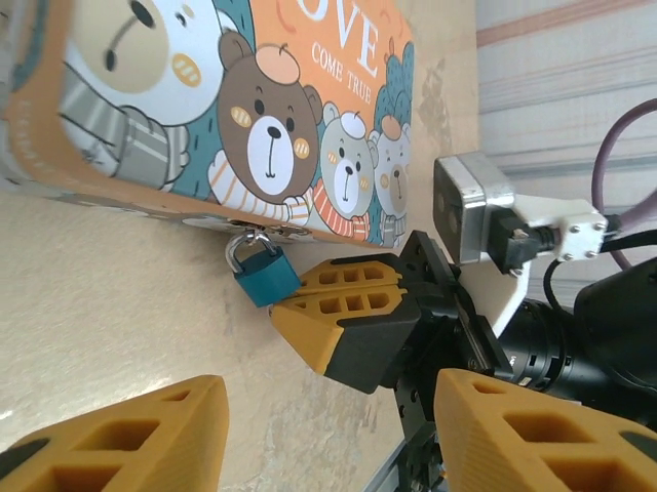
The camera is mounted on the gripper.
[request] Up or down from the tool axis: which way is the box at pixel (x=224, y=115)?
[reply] Up
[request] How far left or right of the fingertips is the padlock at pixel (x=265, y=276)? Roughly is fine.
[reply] Left 3 cm
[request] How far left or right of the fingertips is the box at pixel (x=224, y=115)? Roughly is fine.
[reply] Left 3 cm
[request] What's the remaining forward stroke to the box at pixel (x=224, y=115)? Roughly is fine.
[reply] 5 cm
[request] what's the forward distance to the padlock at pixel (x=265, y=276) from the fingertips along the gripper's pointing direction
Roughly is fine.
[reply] 8 cm
